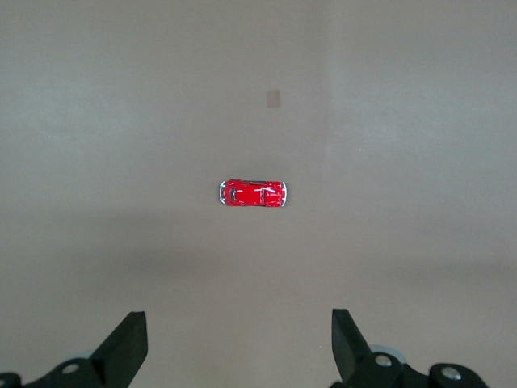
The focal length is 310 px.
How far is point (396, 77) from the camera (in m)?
0.53
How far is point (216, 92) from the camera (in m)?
0.54
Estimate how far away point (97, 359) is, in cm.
11.5
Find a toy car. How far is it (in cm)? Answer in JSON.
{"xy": [236, 191], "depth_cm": 53.3}
